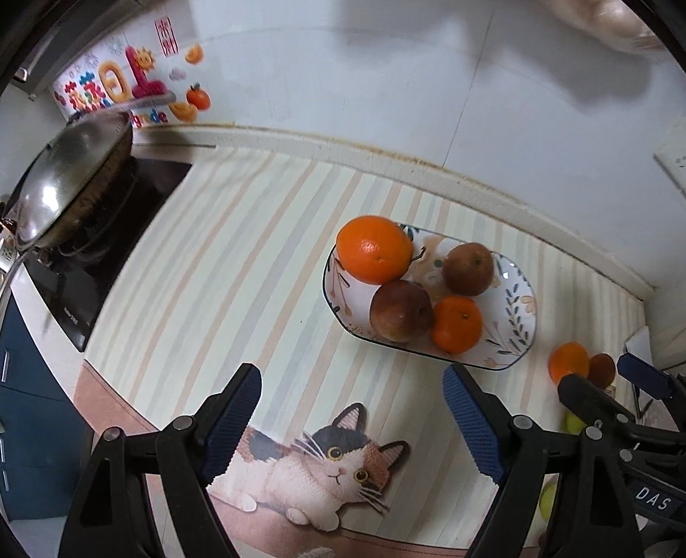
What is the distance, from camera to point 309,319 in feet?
1.018

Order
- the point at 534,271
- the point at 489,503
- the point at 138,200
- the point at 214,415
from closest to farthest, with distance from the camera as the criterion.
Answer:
the point at 214,415 → the point at 489,503 → the point at 534,271 → the point at 138,200

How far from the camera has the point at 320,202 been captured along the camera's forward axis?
38.3 cm

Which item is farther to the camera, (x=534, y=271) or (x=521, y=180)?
(x=534, y=271)

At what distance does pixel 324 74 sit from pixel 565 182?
35.2cm

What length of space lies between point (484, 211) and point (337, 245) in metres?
0.252

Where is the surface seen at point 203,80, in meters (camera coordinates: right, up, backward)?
(-0.232, 0.331, -0.324)

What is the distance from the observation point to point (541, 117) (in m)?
0.215

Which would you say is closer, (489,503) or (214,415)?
(214,415)

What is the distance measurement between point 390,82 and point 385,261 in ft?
0.730

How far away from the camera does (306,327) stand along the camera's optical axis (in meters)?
0.306

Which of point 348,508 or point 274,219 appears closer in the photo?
point 348,508

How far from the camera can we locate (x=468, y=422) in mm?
79

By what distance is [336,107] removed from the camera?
328mm

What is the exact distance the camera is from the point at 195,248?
0.353m

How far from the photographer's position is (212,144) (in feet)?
1.477

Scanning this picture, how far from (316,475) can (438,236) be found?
314 mm

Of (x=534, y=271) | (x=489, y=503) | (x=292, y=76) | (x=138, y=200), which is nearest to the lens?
(x=489, y=503)

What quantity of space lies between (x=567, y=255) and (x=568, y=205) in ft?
0.334

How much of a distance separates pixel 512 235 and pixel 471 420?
1.239 ft

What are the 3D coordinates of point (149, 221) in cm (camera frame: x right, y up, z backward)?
(-33.1, 10.2, -37.8)

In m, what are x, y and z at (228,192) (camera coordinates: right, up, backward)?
(-0.183, 0.139, -0.396)

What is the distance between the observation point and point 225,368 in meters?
0.284
